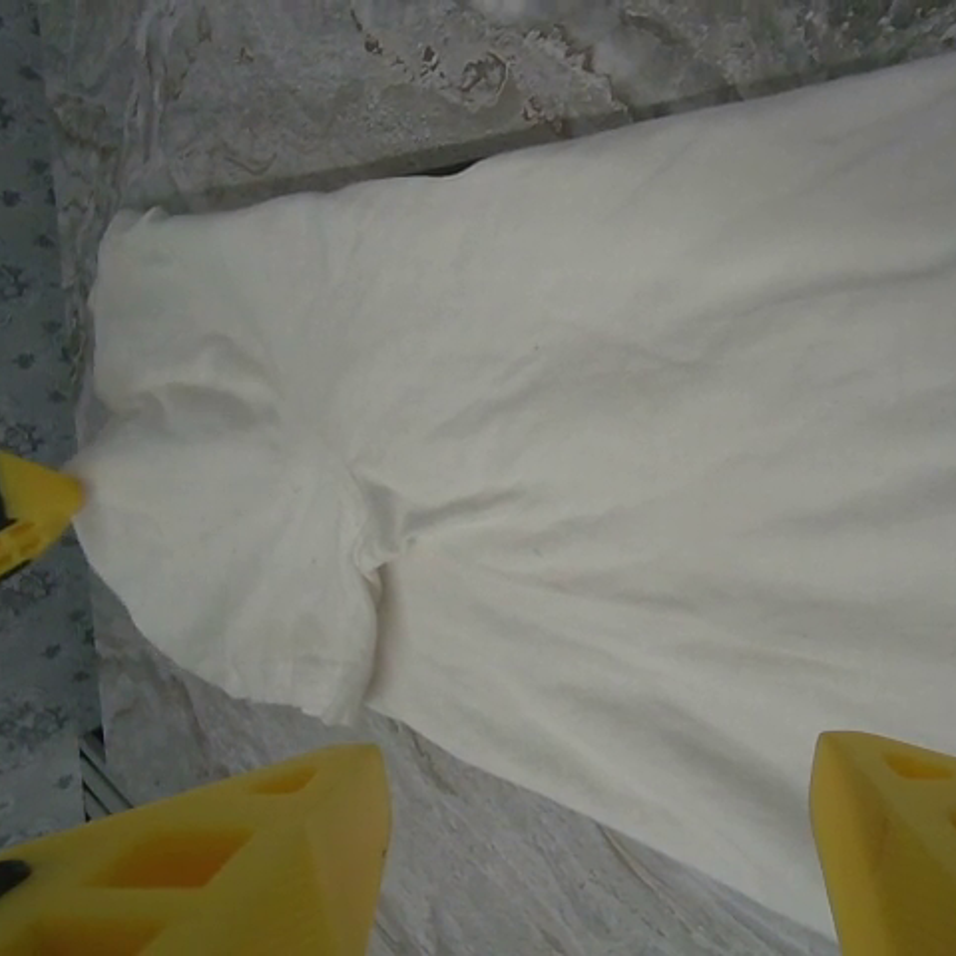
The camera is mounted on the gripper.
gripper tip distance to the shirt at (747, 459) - 12.0 centimetres.
